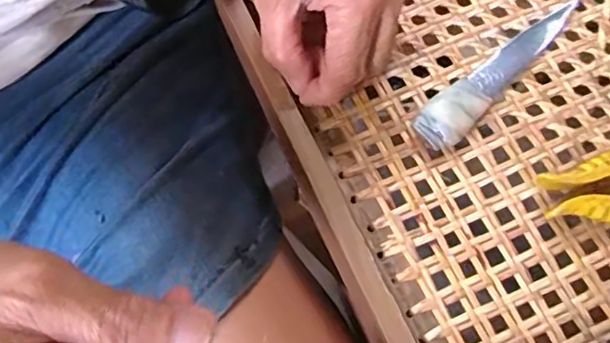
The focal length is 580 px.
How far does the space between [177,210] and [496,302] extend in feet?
0.601

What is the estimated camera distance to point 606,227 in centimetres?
33.3

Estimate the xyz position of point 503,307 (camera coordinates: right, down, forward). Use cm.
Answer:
(10.3, 7.0, 31.8)

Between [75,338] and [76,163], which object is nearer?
[75,338]

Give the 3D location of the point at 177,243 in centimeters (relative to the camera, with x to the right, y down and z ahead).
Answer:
(-7.4, 4.0, 33.2)

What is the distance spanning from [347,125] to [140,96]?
0.129m

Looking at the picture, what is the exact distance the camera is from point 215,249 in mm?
339

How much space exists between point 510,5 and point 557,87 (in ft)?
0.201

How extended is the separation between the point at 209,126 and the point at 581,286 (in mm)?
234

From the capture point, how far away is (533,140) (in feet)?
1.133

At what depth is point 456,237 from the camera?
327mm

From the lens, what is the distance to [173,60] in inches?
14.68

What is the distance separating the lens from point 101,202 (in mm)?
328

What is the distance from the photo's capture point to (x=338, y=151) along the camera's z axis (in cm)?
33.7

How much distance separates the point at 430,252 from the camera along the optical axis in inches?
12.79

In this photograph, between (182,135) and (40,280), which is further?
(182,135)

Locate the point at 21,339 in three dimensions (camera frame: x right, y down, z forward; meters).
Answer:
(-0.092, 0.054, 0.185)

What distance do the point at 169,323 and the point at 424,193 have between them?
18.1 centimetres

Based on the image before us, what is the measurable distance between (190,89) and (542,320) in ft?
0.803

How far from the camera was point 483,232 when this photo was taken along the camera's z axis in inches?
12.96
